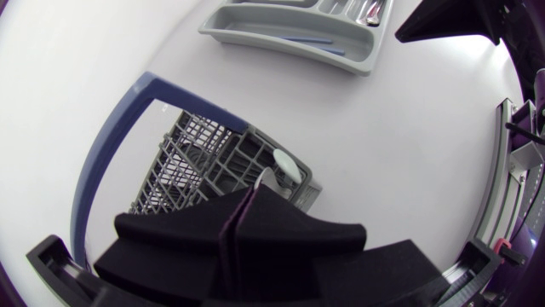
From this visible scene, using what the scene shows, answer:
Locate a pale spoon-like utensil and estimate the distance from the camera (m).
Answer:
(285,162), 0.116 m

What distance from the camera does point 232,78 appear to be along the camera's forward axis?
0.346 metres

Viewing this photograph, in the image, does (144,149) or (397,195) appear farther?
(144,149)

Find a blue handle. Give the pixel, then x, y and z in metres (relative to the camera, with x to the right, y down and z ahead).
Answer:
[101,153], at (-0.080, 0.007, 0.070)

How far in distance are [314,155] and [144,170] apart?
0.370 metres

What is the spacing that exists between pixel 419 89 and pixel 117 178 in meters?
0.705

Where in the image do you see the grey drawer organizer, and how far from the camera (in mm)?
[289,42], 260 mm

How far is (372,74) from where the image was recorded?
0.243 meters

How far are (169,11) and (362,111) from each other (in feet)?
2.207

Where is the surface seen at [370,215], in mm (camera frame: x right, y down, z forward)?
(128, 91, 194)

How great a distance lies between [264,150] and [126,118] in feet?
0.315

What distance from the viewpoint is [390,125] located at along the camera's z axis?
21.4cm

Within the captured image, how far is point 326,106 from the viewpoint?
0.846ft

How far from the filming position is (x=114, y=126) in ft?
0.236

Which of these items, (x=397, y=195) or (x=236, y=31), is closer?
(x=397, y=195)

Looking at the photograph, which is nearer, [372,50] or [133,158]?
[372,50]

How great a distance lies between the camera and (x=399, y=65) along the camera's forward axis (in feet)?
0.748

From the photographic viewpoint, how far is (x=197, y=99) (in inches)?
4.15

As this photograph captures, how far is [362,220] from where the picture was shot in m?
0.196

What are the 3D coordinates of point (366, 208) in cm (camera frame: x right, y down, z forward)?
(12.3, 8.3, 19.8)
